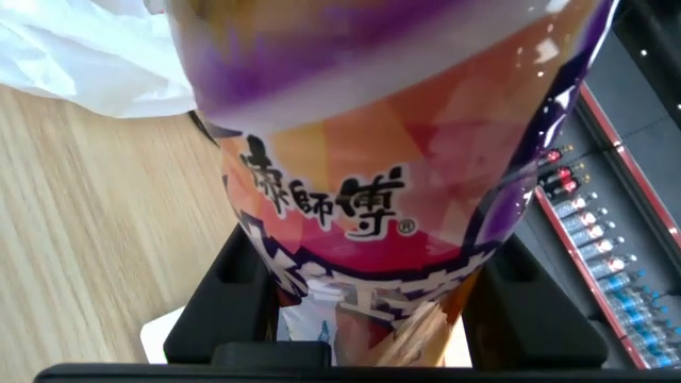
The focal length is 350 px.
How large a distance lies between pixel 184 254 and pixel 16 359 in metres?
0.083

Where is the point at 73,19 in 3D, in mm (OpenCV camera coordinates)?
(-103, -67, 133)

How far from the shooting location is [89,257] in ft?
0.496

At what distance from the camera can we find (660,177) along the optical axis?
1.584 metres

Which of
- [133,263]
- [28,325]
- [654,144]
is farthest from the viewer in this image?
[654,144]

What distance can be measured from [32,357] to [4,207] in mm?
59

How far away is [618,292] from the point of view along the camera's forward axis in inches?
63.85

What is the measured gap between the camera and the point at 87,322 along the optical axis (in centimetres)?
13.8

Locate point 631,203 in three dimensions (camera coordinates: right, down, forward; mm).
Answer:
(1370, 53, 1627)

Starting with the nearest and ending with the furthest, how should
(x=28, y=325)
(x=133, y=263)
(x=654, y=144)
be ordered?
(x=28, y=325) → (x=133, y=263) → (x=654, y=144)

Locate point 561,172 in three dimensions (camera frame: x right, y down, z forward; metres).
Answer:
(1.077, -0.096, 1.690)

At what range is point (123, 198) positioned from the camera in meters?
0.180

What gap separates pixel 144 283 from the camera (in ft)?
0.544

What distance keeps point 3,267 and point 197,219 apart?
0.314ft

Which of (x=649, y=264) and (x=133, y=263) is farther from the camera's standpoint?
(x=649, y=264)

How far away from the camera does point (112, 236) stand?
164 millimetres

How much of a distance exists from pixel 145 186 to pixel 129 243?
38mm

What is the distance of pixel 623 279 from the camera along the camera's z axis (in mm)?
1614

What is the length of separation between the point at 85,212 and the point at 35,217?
0.019m

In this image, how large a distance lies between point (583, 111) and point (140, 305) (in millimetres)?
2035

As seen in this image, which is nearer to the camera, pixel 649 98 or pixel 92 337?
pixel 92 337

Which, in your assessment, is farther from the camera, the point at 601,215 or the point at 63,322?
the point at 601,215

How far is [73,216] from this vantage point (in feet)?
0.506
